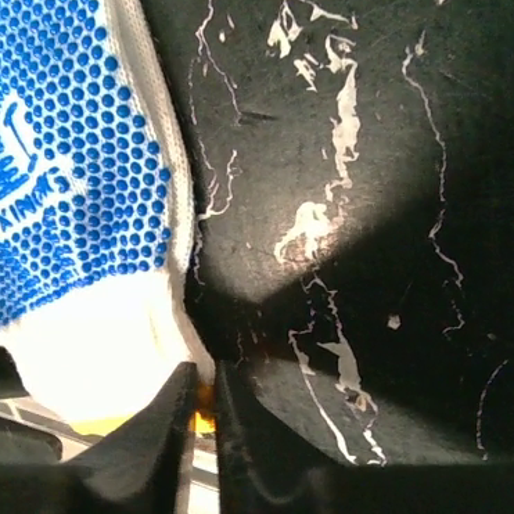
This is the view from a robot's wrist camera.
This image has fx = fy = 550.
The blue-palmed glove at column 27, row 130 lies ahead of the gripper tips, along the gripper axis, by 5.6 cm.
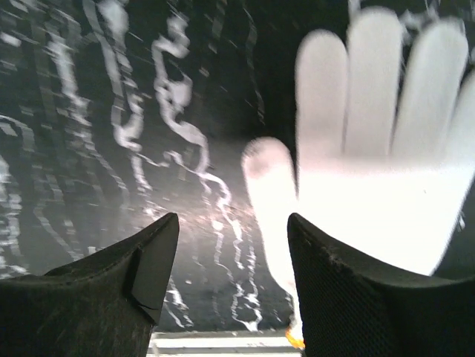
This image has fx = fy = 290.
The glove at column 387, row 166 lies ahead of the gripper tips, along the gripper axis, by 4.2 cm.
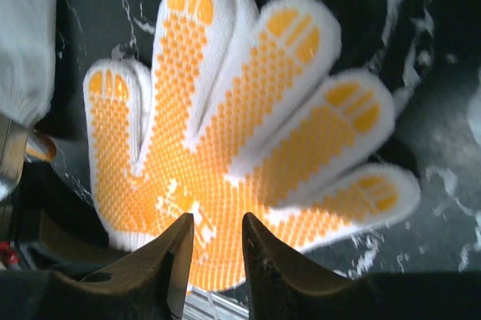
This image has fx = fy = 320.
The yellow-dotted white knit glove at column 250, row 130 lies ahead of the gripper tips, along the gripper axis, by 2.4 cm.
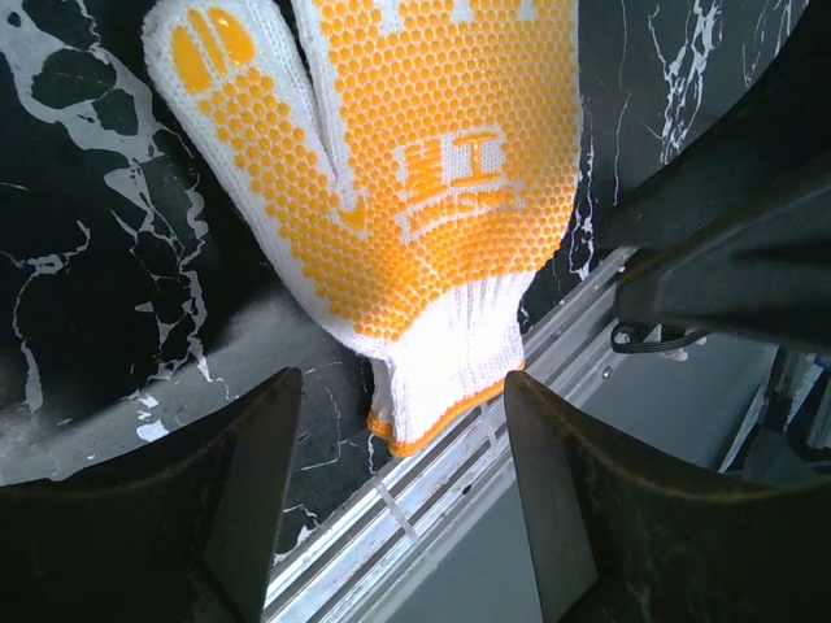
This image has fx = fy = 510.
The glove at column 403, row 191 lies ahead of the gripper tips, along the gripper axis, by 6.0 cm.
